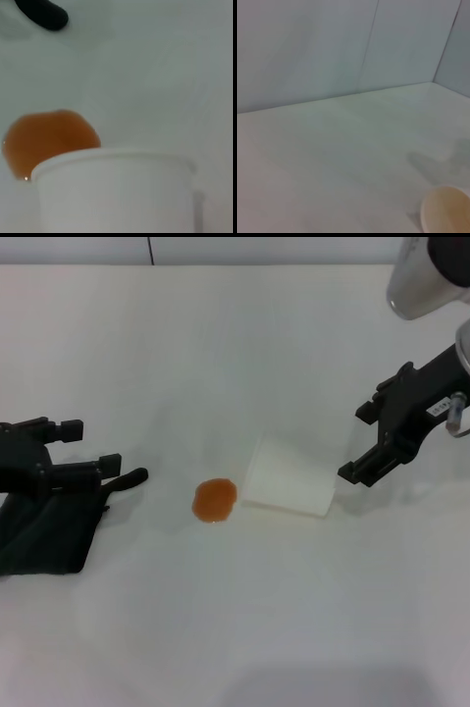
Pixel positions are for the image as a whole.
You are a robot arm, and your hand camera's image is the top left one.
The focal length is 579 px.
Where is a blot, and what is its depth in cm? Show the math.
Location: (51, 139)
Edges: (4, 157), (85, 120)
Size in the image = √((85 - 4)² + (157 - 120)²) = 89 px
True size ≈ 4.7 cm
Depth = focal length × true size / size in the image = 579 × 4.7 / 89 = 30.6 cm
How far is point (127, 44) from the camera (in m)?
0.336
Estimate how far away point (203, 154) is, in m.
0.302
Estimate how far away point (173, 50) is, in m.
0.334
